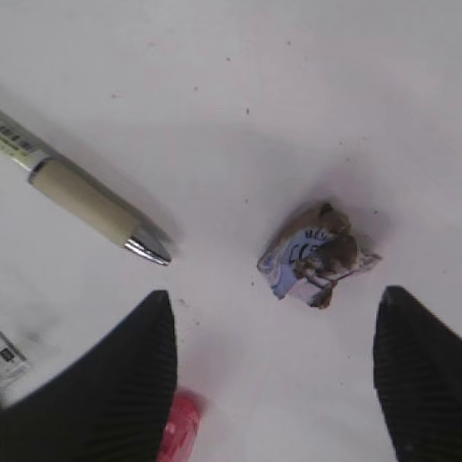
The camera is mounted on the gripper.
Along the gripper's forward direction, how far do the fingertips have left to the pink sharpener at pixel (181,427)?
Approx. 1.5 inches
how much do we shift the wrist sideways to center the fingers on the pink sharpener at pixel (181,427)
Left 1.3 inches
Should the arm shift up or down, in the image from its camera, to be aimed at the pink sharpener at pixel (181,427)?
Down
